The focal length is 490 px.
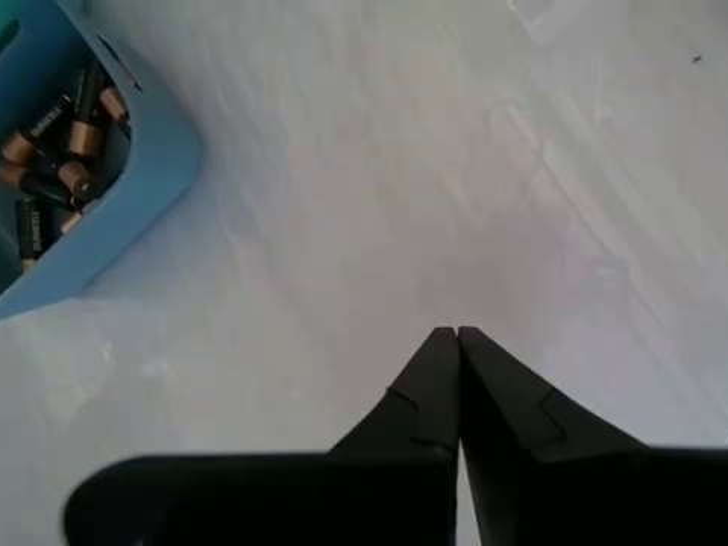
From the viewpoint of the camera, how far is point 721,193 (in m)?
0.195

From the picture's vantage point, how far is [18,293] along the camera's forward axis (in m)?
0.229

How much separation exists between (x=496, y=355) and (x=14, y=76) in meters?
0.279

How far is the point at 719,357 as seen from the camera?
0.199 m

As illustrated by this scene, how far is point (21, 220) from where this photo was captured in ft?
0.914

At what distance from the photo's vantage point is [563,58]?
210 mm

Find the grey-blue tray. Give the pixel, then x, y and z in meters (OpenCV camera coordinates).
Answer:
[31, 169], at (-0.177, -0.055, 0.278)

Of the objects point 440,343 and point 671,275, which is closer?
point 440,343

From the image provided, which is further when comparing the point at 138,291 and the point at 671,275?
the point at 138,291

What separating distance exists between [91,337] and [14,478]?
0.108 m

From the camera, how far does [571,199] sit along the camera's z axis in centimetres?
21.3

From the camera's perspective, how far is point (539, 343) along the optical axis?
8.71 inches

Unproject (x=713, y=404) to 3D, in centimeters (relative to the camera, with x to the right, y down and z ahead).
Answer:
(15.2, 5.7, 20.1)

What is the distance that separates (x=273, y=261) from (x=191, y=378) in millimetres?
81

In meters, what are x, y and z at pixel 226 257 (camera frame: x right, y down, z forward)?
(-0.071, -0.008, 0.266)

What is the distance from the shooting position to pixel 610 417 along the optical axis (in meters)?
0.214

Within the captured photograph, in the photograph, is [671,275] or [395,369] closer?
[671,275]
